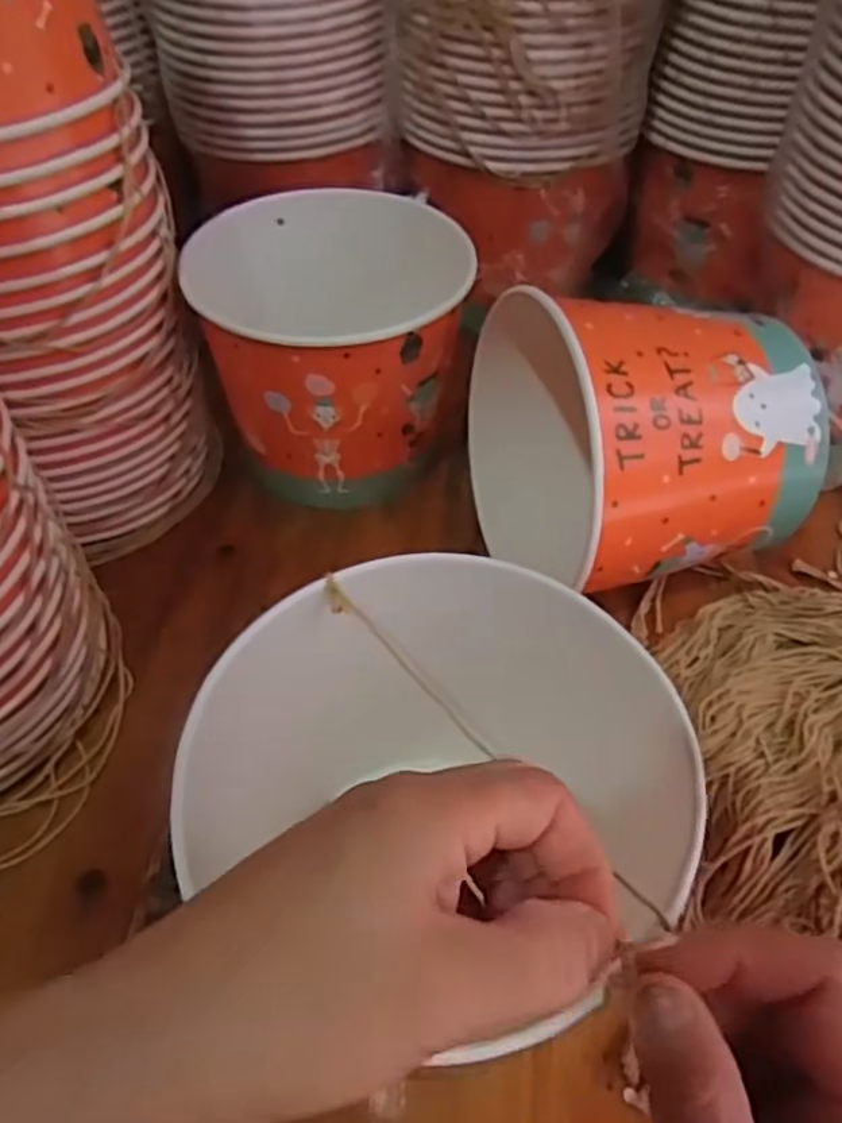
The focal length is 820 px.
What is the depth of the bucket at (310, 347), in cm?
50.8
